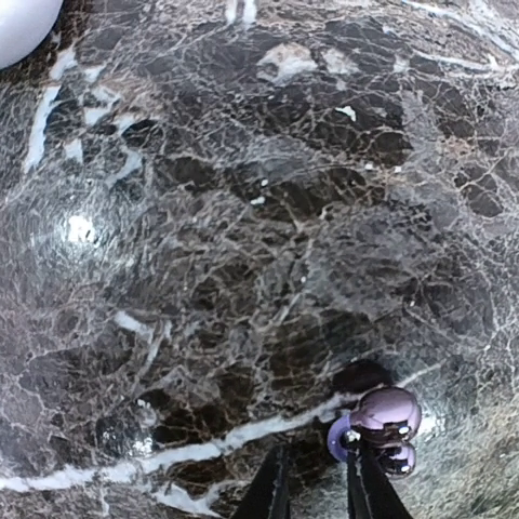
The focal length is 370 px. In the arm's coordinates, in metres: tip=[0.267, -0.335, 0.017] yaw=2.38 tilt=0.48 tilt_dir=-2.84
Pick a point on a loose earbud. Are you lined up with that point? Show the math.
Loose earbud: pixel (385, 415)
Going straight down, the gripper lands at: (315, 449)
Error right in the picture: about 0.015 m
Error up in the picture: about 0.015 m
Picture right, in the arm's axes = (cos(yaw), sin(yaw)) = (cos(2.38), sin(2.38)) = (-0.724, 0.690)
Picture up, in the arm's axes = (-sin(yaw), cos(yaw)) = (-0.690, -0.724)
Move = error right * picture right + error up * picture up = 0.015 * (-0.724, 0.690) + 0.015 * (-0.690, -0.724) = (-0.021, -0.001) m
Target = tip + move = (0.267, -0.335) + (-0.021, -0.001) = (0.246, -0.336) m
Length of the move = sqrt((-0.021)^2 + (-0.001)^2) = 0.021 m
Lined up (within 0.02 m)? 0.021 >= 0.02, so no
